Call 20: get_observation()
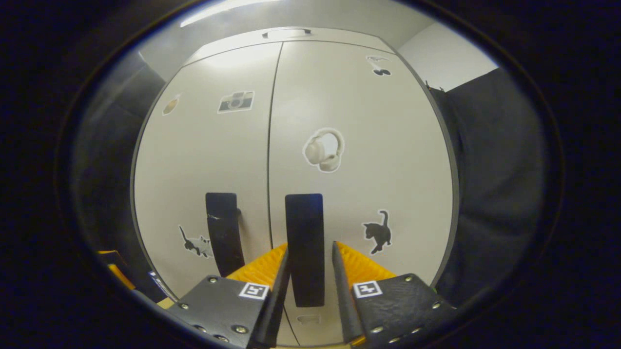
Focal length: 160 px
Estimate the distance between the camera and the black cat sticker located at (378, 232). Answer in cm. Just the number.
14.5
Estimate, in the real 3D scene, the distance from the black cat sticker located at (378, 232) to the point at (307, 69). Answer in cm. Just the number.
26.0
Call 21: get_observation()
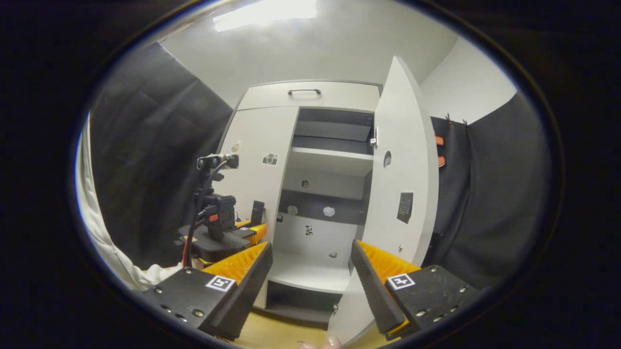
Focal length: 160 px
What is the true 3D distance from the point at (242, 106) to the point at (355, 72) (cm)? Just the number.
116.1
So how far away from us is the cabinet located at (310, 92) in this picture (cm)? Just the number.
47.0
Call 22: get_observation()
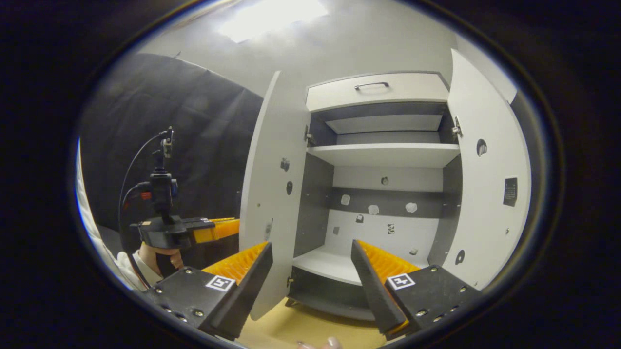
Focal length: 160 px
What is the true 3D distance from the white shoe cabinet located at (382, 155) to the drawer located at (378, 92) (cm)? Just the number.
23.6
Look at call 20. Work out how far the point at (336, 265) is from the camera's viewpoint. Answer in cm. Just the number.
10.1
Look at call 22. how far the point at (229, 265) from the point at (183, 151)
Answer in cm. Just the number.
77.0
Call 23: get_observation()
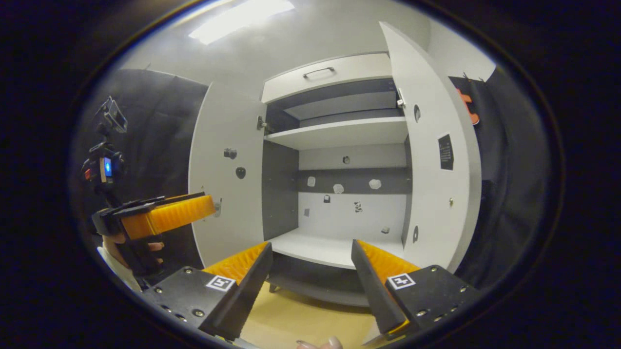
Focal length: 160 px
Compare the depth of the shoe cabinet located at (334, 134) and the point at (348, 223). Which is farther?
point at (348, 223)
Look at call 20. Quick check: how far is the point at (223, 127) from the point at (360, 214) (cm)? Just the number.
19.1
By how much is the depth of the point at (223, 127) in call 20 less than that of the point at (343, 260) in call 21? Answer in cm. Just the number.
41.5
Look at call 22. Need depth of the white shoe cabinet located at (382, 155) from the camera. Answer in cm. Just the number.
43.7
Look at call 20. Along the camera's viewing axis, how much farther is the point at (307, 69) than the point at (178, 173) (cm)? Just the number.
3.4
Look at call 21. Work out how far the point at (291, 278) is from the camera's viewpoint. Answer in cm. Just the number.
36.0
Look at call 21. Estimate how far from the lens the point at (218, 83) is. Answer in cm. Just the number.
111.8
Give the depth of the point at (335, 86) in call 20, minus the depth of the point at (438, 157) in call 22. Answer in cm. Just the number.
-15.8
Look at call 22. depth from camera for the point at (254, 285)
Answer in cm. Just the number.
8.1
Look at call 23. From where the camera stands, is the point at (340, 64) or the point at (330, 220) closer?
point at (340, 64)
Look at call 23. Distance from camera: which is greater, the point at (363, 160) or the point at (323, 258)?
point at (363, 160)
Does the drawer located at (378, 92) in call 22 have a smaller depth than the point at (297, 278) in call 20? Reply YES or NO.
NO
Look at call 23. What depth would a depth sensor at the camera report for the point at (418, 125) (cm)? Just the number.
21.3
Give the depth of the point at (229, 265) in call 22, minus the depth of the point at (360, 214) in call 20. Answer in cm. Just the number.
-6.0
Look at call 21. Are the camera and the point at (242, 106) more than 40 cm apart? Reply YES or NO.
YES
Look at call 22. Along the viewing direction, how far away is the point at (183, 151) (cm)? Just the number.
57.1
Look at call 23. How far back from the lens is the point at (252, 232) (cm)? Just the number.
48.4
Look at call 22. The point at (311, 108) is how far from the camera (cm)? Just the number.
52.8
